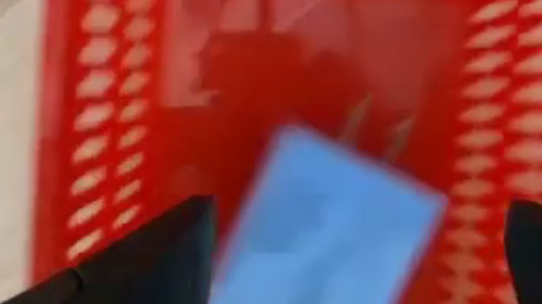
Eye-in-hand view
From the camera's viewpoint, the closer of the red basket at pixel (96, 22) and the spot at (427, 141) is the red basket at pixel (96, 22).
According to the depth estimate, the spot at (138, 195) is 165 millimetres from the camera.
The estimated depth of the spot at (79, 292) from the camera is 70 millimetres.
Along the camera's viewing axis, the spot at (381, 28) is 170 millimetres out.
